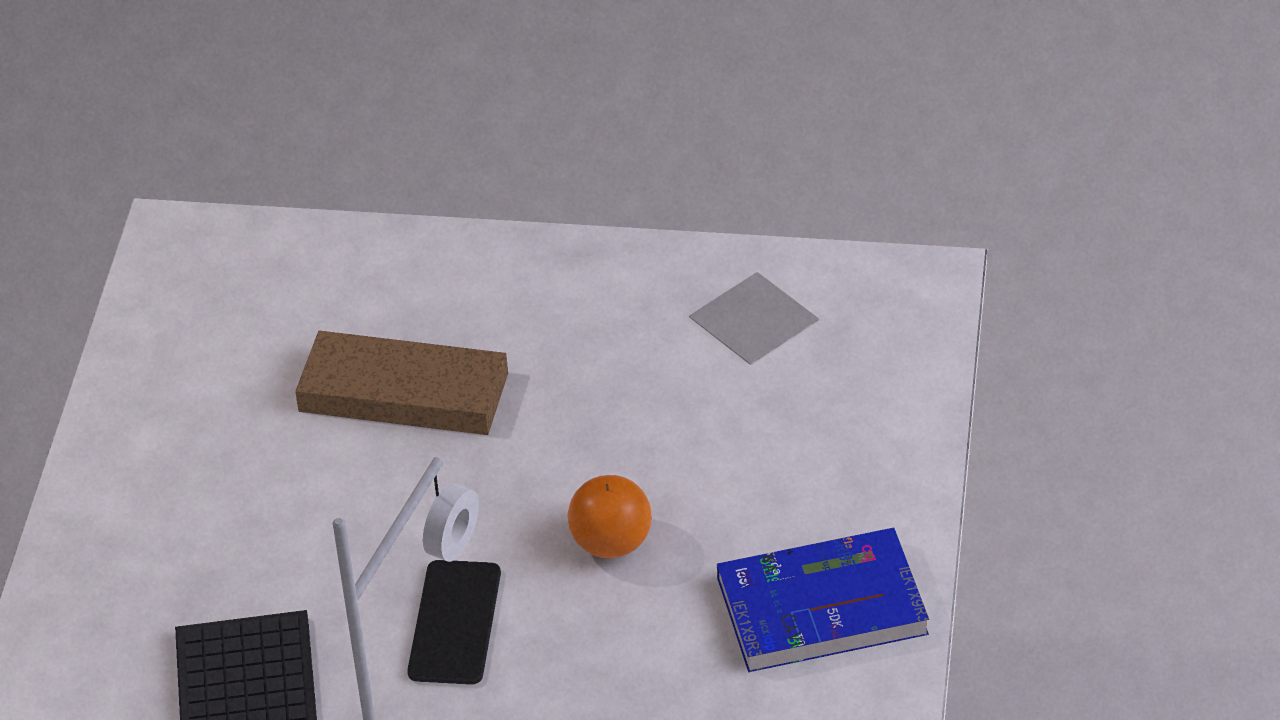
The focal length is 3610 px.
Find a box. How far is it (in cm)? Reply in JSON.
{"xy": [402, 382], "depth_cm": 373.5}
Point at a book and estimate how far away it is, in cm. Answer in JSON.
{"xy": [822, 599], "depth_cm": 351.5}
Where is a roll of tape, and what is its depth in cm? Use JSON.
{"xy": [450, 522], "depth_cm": 316.1}
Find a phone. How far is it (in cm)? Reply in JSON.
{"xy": [454, 622], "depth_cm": 353.5}
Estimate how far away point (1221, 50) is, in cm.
549.0
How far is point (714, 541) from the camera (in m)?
3.605
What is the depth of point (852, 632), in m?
3.484
